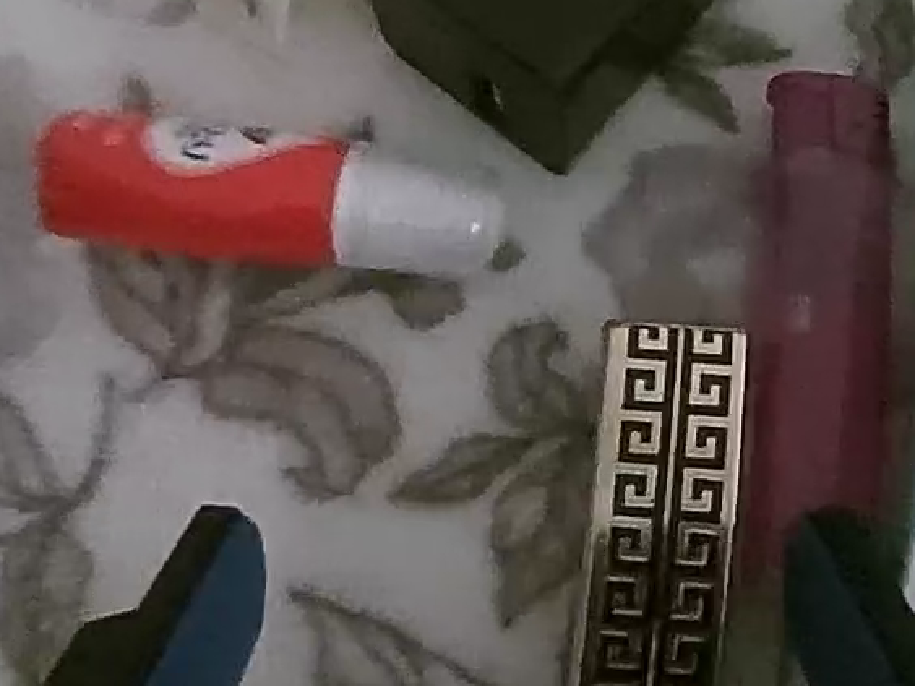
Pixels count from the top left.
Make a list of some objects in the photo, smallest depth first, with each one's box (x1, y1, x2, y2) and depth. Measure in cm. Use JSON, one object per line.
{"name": "purple tube", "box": [738, 71, 892, 577], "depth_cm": 14.4}
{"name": "red glue tube", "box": [37, 112, 505, 274], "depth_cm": 14.5}

